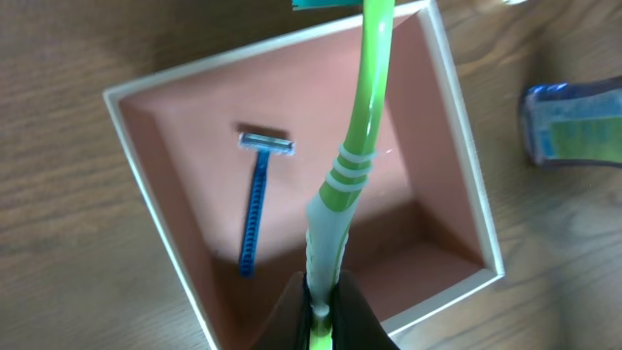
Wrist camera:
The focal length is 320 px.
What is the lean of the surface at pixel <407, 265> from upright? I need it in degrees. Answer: 0 deg
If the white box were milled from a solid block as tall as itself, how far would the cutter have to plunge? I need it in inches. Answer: 3.5 inches
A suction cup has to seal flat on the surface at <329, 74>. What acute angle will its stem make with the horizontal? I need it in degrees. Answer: 90 deg
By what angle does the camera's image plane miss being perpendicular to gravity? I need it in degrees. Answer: 14 deg
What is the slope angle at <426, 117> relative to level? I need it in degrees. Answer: 89 deg
